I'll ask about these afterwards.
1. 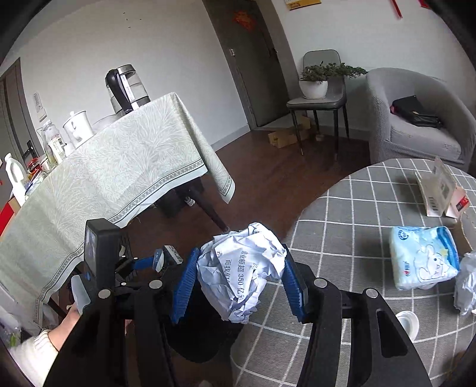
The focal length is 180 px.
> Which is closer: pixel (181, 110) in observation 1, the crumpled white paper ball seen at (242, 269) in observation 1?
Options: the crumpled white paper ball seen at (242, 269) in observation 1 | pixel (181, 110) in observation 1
the crumpled white paper ball seen at (242, 269) in observation 1
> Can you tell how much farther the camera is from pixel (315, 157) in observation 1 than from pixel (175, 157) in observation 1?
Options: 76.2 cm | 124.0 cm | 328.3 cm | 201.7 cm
76.2 cm
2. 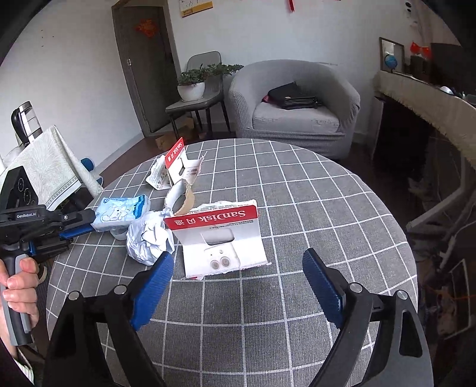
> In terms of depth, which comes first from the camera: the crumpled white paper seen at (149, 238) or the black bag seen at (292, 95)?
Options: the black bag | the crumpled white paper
the crumpled white paper
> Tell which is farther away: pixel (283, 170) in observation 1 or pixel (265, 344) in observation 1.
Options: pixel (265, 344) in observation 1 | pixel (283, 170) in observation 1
pixel (283, 170) in observation 1
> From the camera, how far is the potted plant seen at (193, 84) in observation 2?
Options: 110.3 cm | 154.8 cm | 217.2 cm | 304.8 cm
110.3 cm
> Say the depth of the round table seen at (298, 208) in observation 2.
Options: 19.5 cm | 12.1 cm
19.5 cm
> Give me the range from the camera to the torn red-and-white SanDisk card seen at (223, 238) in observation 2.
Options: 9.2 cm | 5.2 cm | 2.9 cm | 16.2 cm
16.2 cm
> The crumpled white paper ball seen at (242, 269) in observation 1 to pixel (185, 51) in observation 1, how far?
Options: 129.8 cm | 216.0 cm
216.0 cm
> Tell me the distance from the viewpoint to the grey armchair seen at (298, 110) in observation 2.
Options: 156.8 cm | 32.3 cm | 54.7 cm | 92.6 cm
92.6 cm
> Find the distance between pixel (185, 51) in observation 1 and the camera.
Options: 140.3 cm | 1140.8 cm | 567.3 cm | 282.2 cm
140.3 cm
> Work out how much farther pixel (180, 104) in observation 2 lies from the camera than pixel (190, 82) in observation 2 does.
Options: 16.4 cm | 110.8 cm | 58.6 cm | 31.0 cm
16.4 cm
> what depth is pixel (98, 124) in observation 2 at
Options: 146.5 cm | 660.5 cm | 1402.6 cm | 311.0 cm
146.5 cm
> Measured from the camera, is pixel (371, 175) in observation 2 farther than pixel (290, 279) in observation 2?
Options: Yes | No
Yes
